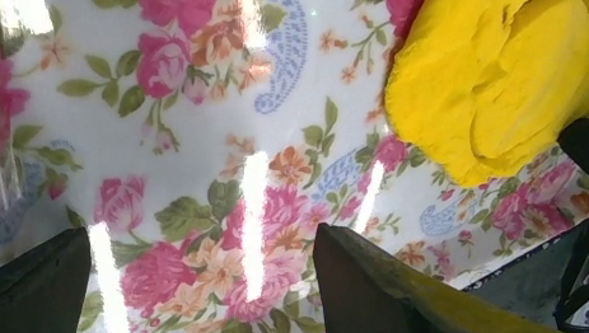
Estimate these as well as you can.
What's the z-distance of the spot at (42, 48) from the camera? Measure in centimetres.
Roughly 11.4 cm.

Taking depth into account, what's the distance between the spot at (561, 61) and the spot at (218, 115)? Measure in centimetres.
Just about 14.4 cm.

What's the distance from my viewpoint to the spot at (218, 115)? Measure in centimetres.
The camera is 15.2 cm from the spot at (218, 115).

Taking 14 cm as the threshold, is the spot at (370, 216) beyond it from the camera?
yep

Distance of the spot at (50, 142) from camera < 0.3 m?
yep

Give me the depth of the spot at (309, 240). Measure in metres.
About 0.206 m from the camera.

